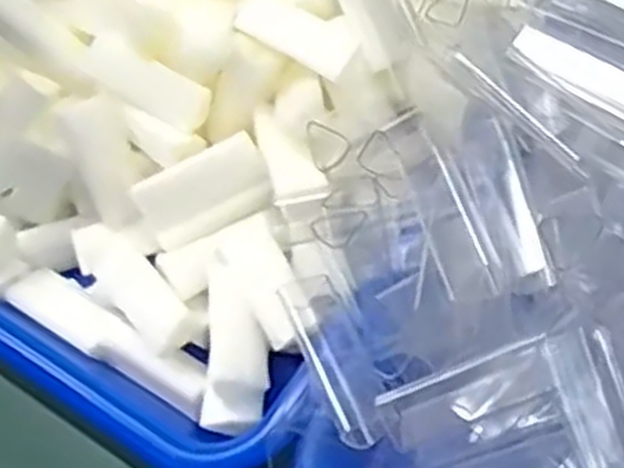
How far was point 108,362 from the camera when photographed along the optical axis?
1.115 feet

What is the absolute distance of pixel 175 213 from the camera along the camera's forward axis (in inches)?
13.08

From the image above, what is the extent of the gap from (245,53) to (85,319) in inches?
4.52

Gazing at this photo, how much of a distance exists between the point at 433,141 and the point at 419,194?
2.2 cm

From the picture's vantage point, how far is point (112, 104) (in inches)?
13.47

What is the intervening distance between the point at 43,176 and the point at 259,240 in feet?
0.301

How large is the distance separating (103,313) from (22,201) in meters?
0.057

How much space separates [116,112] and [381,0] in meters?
0.108

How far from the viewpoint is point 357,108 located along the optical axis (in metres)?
0.324

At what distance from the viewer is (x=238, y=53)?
324 millimetres

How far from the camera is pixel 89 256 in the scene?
1.131 feet

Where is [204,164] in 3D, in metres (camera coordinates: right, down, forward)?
(-0.038, -0.026, 0.326)

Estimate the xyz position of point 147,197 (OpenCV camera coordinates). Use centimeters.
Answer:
(-5.8, -1.4, 32.8)

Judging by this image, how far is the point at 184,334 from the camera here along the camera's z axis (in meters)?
0.319

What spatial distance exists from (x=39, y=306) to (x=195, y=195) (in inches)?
2.90

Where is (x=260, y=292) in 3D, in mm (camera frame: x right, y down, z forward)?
(-17, 20, 313)

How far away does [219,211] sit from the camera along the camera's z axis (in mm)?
330

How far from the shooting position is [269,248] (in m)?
0.317
